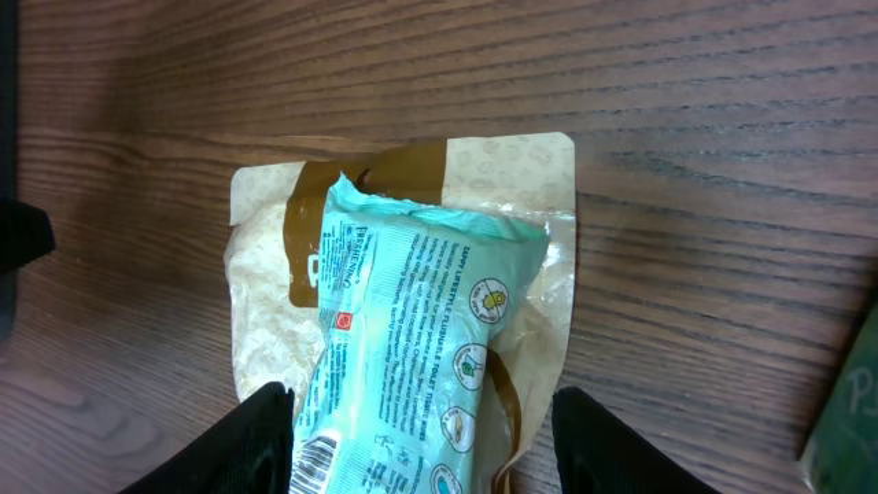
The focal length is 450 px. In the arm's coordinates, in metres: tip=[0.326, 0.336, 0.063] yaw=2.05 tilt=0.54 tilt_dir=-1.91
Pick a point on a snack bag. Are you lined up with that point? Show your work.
Snack bag: pixel (428, 272)
Where the gripper would land: (476, 367)
Offset right in the image ~ -0.015 m
Offset up in the image ~ 0.026 m
Image right, in the arm's axes = (cos(yaw), sin(yaw)) = (cos(2.05), sin(2.05)) = (-0.461, 0.887)
Image up, in the arm's axes = (-sin(yaw), cos(yaw)) = (-0.887, -0.461)
Move = offset right * image right + offset up * image up = -0.015 * (-0.461, 0.887) + 0.026 * (-0.887, -0.461) = (-0.016, -0.025) m
New position = tip + move = (0.326, 0.336) + (-0.016, -0.025) = (0.310, 0.311) m
Length of the move = sqrt((-0.016)**2 + (-0.025)**2) = 0.030 m
Lined up (within 0.02 m)? 0.030 >= 0.02, so no
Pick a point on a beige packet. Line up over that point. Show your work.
Beige packet: pixel (498, 176)
Where the gripper would land: (476, 367)
Offset right in the image ~ -0.004 m
Offset up in the image ~ 0.056 m
Image right, in the arm's axes = (cos(yaw), sin(yaw)) = (cos(2.05), sin(2.05)) = (-0.461, 0.887)
Image up, in the arm's axes = (-sin(yaw), cos(yaw)) = (-0.887, -0.461)
Move = offset right * image right + offset up * image up = -0.004 * (-0.461, 0.887) + 0.056 * (-0.887, -0.461) = (-0.048, -0.029) m
New position = tip + move = (0.326, 0.336) + (-0.048, -0.029) = (0.278, 0.307) m
Length of the move = sqrt((-0.048)**2 + (-0.029)**2) = 0.056 m
Lined up already (within 0.02 m)? 0.056 >= 0.02, so no
